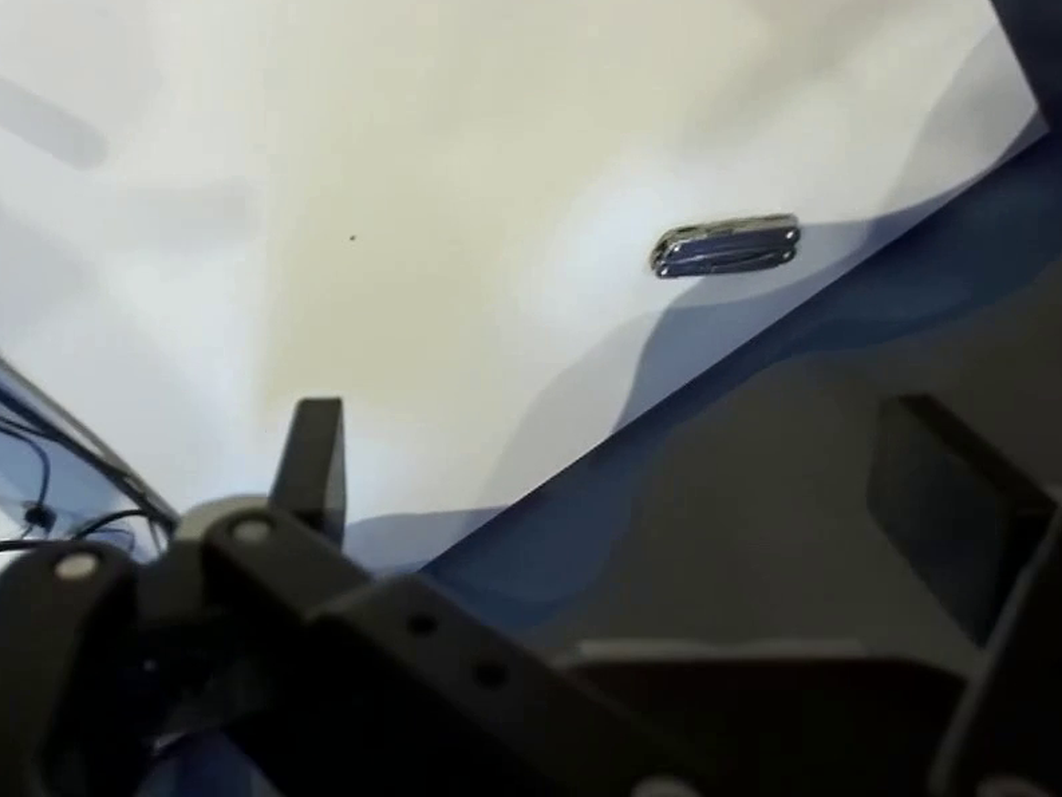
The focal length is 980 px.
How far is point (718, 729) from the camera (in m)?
0.086
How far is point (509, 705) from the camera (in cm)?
8.1
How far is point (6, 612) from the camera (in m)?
0.100
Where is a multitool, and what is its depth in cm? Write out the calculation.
Position in the image: (726, 247)
Edges: (650, 256), (799, 239)
Apparent size = sqrt((799 - 650)^2 + (256 - 239)^2) = 150 px
Physical size: about 10.0 cm
Depth = focal length * physical size / apparent size = 980 * 10.0 / 150 = 65.3 cm
